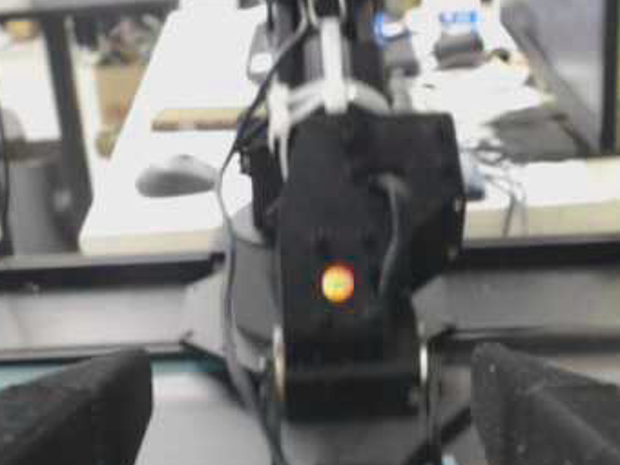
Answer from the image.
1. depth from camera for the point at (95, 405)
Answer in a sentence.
From the lens, the point at (95, 405) is about 129 millimetres away.
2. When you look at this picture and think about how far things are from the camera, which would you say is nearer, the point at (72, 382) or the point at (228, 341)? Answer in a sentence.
Between the point at (228, 341) and the point at (72, 382), the nearer to the camera turns out to be the point at (72, 382).
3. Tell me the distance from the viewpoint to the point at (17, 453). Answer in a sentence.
From the viewpoint of this photo, the point at (17, 453) is 105 millimetres away.
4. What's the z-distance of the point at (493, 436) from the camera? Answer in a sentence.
The point at (493, 436) lies at roughly 144 millimetres from the camera.
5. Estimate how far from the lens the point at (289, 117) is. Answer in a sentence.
Along the camera's viewing axis, the point at (289, 117) is 513 millimetres out.
